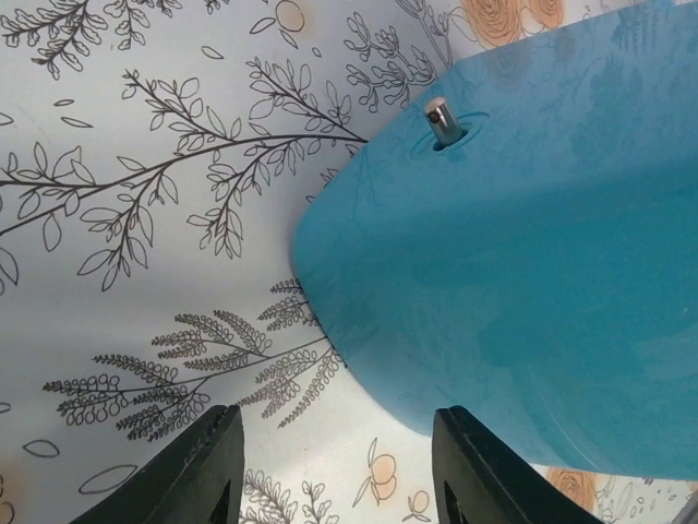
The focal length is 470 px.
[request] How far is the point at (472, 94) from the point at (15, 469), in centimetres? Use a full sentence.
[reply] In the real scene, the point at (472, 94) and the point at (15, 469) are separated by 13.5 centimetres, point to point.
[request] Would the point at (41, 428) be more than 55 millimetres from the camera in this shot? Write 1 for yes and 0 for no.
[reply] 1
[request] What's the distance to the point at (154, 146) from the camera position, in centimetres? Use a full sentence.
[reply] Measured from the camera, the point at (154, 146) is 10.6 centimetres away.
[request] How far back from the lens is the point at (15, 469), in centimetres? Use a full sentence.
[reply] Looking through the camera, the point at (15, 469) is about 8.8 centimetres away.
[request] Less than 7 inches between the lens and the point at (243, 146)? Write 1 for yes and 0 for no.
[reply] 1
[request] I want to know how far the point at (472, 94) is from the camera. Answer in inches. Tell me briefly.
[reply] The point at (472, 94) sits 5.0 inches from the camera.
